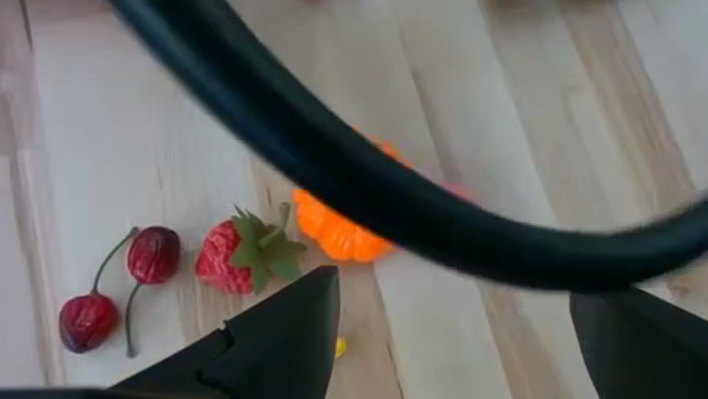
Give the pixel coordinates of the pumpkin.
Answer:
(339, 224)

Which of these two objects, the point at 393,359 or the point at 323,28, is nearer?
the point at 393,359

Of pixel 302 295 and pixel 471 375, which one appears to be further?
pixel 471 375

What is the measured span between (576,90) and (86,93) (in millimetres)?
242

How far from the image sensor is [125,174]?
241mm

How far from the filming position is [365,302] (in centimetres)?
22.5

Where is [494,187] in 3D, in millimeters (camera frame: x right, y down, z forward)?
(69, -6, 237)

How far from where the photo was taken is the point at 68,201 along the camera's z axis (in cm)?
23.9

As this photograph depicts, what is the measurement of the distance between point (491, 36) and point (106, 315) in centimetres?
22.2

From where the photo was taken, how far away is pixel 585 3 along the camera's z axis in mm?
260

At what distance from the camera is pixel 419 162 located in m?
0.24

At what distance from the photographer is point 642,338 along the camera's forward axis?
0.07 meters

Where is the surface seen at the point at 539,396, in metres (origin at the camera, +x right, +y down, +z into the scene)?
(0.083, 0.089, 0.215)

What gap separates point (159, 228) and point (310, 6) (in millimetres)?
133

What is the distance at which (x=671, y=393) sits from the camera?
66 millimetres

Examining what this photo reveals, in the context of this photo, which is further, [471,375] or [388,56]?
[388,56]

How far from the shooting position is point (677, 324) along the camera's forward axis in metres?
0.07

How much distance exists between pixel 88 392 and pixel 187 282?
0.20 meters
